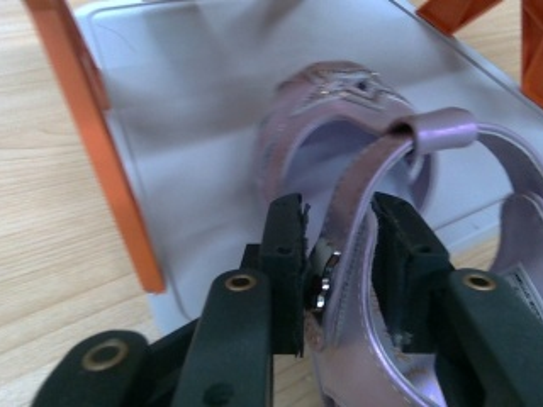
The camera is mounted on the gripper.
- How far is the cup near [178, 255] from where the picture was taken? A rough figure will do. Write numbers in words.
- can't see any cup
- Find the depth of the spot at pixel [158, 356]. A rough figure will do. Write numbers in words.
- six centimetres
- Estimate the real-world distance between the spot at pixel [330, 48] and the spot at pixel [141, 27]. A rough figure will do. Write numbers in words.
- thirteen centimetres
